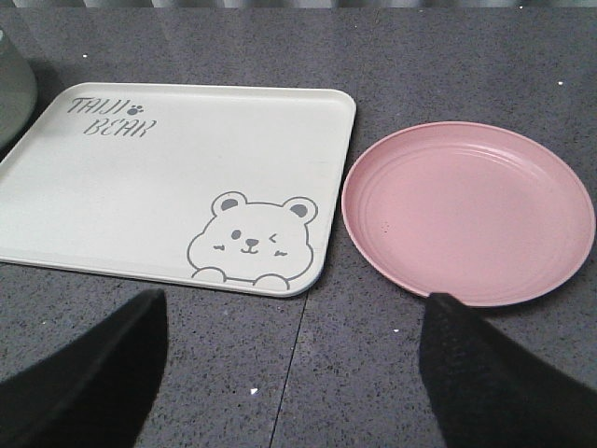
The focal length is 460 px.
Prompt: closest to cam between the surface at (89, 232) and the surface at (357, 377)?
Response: The surface at (357, 377).

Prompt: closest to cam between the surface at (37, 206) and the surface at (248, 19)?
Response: The surface at (37, 206).

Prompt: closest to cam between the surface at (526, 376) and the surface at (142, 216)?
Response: The surface at (526, 376).

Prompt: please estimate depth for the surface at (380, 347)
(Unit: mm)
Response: Roughly 342 mm.

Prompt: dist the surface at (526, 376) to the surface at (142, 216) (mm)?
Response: Roughly 413 mm.

